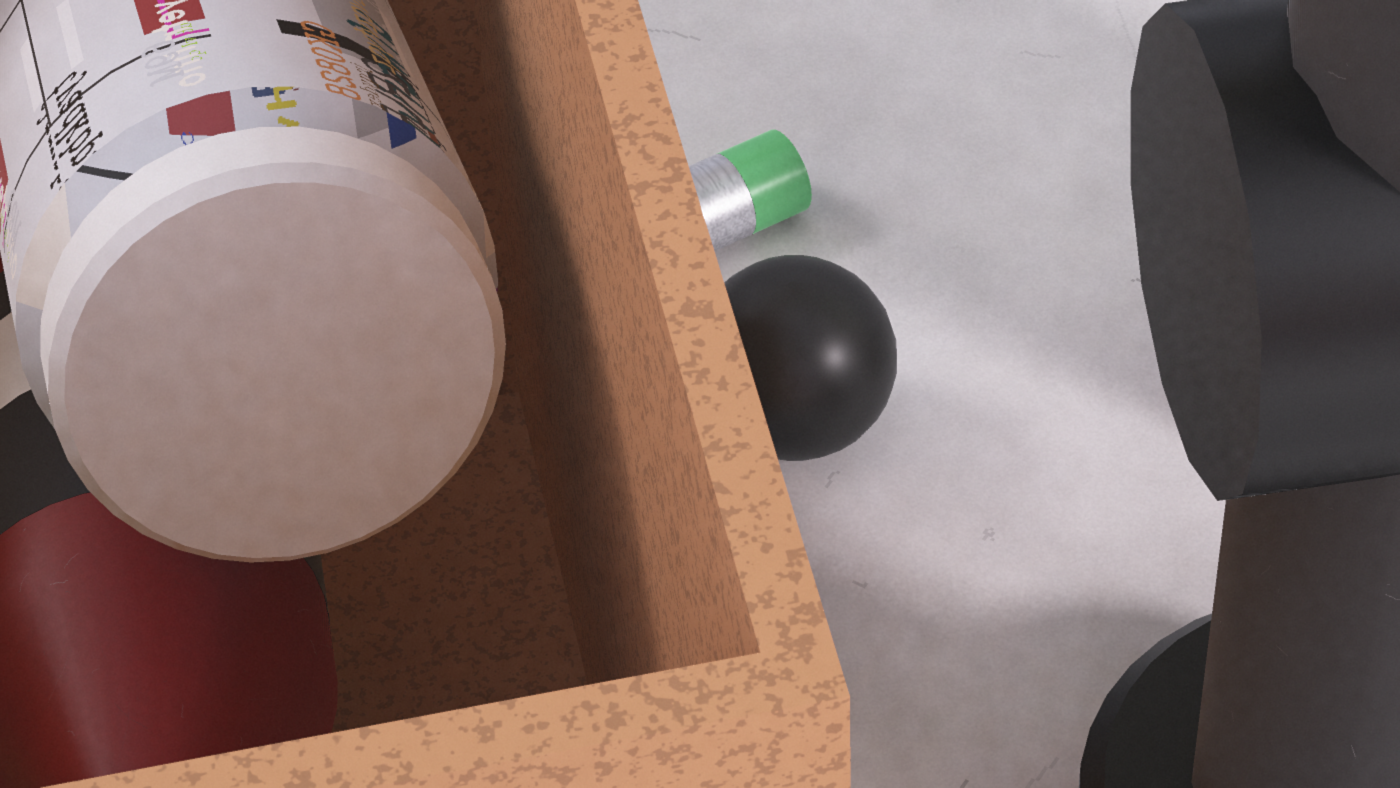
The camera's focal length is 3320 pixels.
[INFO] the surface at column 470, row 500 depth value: 64.2 cm
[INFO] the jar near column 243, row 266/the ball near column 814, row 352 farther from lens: The ball
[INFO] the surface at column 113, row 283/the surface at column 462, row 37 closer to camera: The surface at column 113, row 283
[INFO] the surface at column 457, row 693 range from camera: 61.0 cm
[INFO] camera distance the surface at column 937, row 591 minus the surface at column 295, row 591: 12.8 cm
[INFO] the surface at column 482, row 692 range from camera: 61.0 cm
